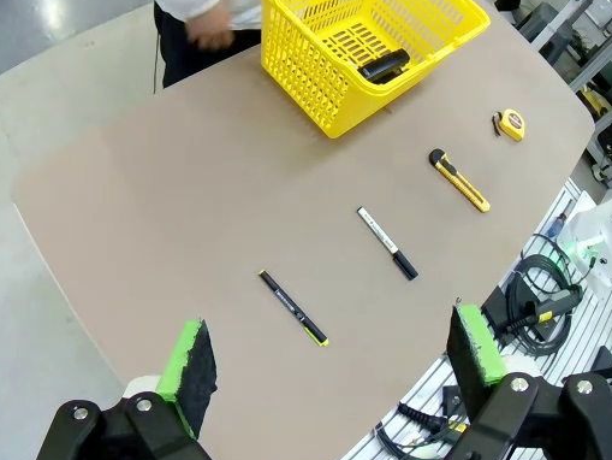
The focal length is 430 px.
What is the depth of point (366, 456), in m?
0.67
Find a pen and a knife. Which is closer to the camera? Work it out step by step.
Pen: at (293, 306), depth ≈ 58.0 cm
Knife: at (461, 180), depth ≈ 74.1 cm
Compare the depths: 58.0 < 74.1
Answer: pen
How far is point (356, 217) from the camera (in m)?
0.67
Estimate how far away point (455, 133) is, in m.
0.80
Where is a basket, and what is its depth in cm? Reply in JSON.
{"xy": [369, 29], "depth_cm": 84.3}
